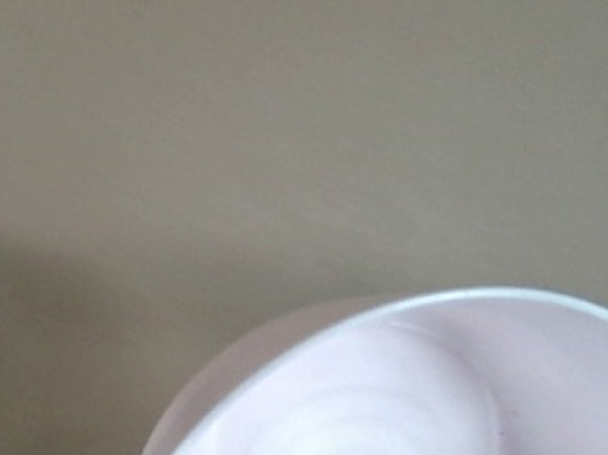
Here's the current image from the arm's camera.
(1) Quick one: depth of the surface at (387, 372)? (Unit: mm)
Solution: About 185 millimetres
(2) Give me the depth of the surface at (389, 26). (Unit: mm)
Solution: About 335 millimetres
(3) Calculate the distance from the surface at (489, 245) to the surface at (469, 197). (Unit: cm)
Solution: About 2 centimetres
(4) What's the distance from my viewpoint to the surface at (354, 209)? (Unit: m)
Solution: About 0.33 metres
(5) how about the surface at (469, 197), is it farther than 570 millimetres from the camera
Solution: No
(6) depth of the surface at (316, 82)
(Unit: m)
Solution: About 0.32 metres
